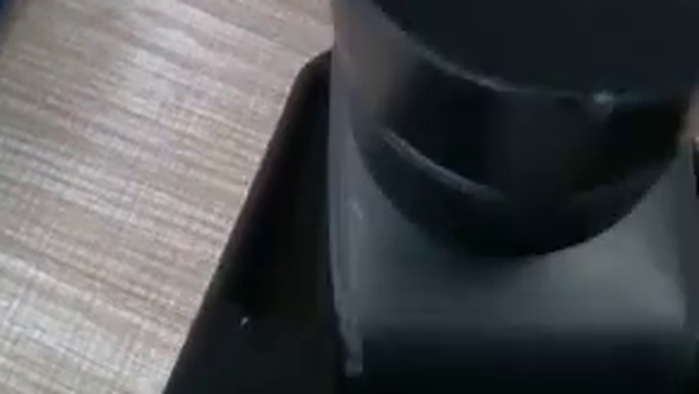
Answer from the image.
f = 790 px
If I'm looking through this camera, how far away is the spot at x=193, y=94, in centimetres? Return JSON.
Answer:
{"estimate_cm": 20.6}
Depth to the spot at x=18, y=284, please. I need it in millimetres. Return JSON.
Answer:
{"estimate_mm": 197}
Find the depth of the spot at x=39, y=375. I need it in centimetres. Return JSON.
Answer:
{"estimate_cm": 19.3}
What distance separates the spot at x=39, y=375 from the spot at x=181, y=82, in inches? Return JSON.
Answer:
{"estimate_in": 3.1}
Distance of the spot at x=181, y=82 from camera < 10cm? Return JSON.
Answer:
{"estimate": false}
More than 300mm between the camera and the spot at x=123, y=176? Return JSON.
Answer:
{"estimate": false}
